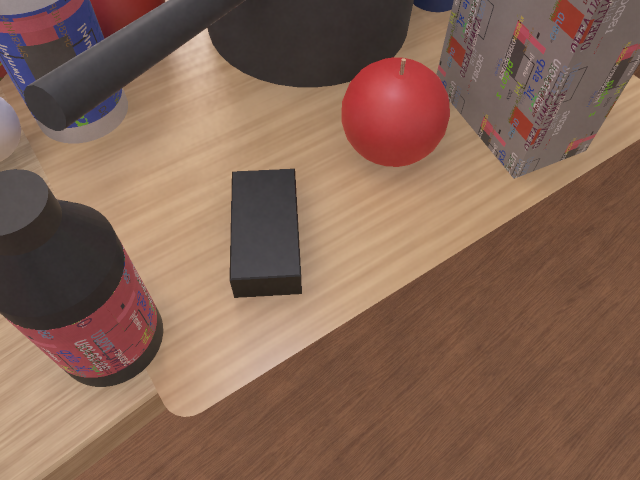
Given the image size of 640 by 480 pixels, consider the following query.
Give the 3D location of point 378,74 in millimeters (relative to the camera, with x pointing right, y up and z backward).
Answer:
(35, 98, -328)

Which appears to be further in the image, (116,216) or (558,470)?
(558,470)

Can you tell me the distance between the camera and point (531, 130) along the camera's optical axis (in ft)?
1.08

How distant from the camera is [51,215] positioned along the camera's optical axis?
20.2cm

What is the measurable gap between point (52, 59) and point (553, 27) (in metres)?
0.28

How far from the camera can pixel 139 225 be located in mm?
342

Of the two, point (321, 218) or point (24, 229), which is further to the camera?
point (321, 218)

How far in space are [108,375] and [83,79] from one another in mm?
142

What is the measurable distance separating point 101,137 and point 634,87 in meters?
0.39

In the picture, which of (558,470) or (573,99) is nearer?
(573,99)

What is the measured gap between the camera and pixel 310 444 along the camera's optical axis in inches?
34.25

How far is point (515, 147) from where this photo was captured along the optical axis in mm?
350

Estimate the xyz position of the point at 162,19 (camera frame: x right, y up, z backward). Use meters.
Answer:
(-0.079, 0.111, -0.277)

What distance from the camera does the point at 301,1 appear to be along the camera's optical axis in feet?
1.14

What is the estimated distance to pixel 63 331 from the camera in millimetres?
228

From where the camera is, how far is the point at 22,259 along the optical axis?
204 millimetres

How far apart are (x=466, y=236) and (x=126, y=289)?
0.20 m
